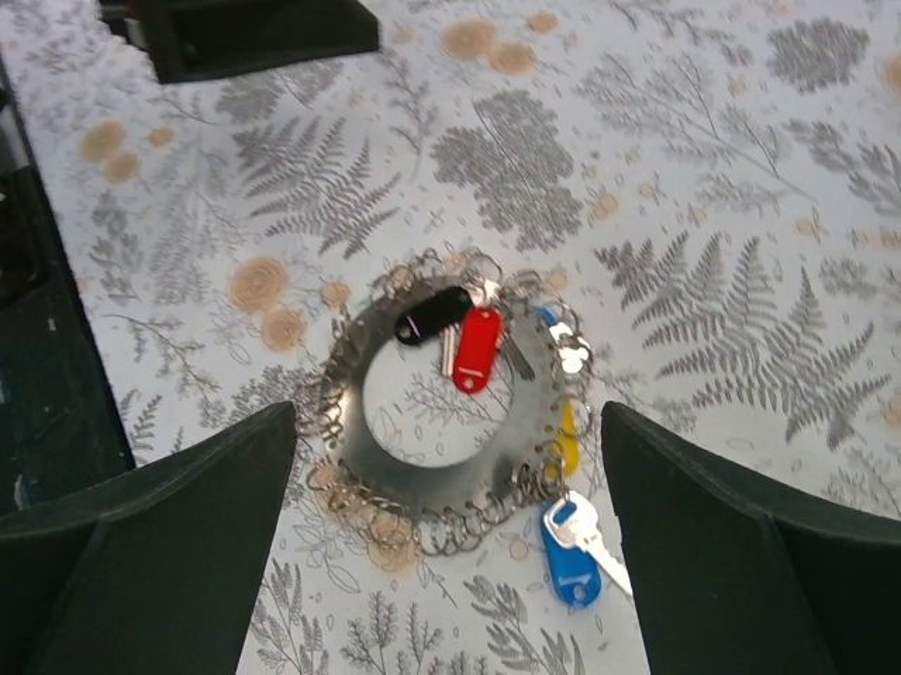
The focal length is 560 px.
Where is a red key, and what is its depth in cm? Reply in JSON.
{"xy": [480, 333], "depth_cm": 30.5}
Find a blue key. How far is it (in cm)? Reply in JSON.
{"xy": [573, 568], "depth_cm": 26.0}
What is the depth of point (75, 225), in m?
0.413
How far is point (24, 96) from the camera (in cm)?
48.5
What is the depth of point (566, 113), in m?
0.365
